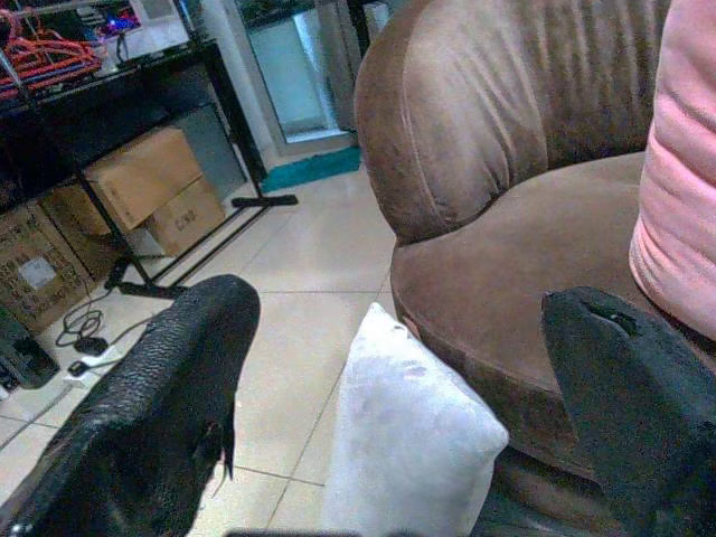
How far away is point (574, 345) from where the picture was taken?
0.088m

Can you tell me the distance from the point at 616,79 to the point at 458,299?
1.548 feet

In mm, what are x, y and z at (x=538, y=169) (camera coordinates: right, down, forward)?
(302, -170, 793)

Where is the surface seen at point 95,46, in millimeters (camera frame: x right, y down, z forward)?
(-938, -772, 1587)

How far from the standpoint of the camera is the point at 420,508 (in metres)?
0.510

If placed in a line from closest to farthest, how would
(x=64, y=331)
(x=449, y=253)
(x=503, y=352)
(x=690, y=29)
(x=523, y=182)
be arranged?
1. (x=690, y=29)
2. (x=503, y=352)
3. (x=449, y=253)
4. (x=523, y=182)
5. (x=64, y=331)

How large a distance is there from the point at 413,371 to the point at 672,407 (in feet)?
1.589

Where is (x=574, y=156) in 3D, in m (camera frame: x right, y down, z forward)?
(0.364, -0.193, 0.791)

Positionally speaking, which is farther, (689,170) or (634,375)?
(689,170)

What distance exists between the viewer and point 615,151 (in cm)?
77.6

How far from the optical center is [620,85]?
731mm

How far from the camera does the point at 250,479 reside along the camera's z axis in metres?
0.887

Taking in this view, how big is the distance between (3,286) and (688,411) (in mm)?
1887

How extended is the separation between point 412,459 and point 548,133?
575 millimetres

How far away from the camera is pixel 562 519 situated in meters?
0.643

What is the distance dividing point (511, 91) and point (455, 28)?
0.133 metres

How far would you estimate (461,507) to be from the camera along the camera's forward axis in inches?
19.47

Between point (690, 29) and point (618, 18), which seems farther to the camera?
point (618, 18)

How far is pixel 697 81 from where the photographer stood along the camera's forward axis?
329 mm

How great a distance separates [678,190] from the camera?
0.367m

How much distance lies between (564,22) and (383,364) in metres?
0.608

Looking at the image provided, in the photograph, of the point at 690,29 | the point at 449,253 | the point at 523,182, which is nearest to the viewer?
the point at 690,29

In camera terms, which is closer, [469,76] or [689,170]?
[689,170]
